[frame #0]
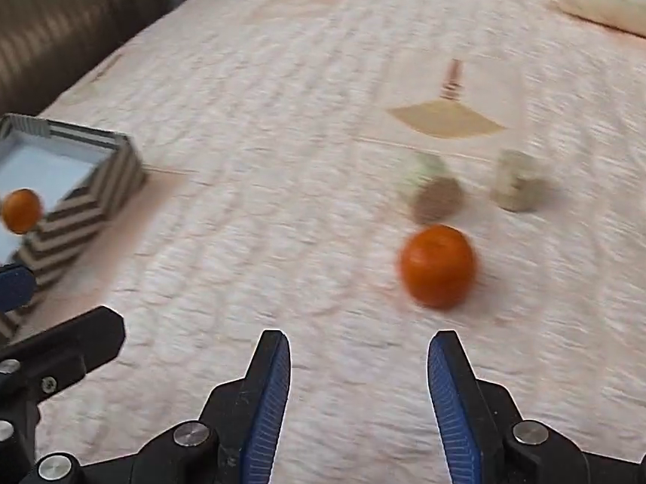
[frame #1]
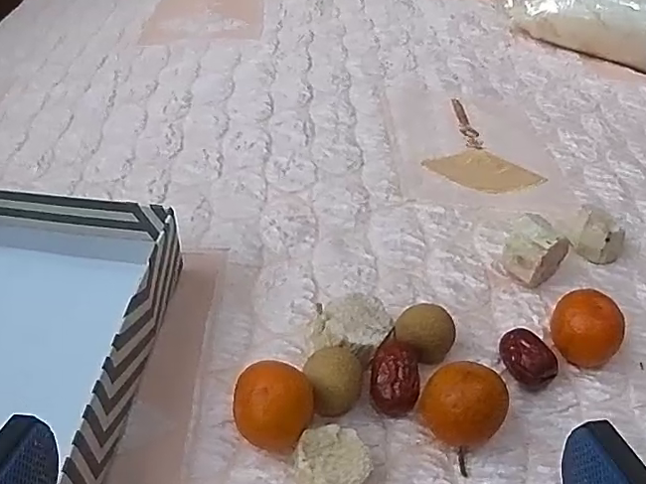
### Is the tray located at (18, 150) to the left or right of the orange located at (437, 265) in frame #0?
left

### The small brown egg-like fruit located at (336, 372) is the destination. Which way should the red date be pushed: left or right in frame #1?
left

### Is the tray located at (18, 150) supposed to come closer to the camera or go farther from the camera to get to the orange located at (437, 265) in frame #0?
closer

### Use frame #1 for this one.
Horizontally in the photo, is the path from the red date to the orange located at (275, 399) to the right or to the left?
left

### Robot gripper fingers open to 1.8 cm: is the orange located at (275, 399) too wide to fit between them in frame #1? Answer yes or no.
yes

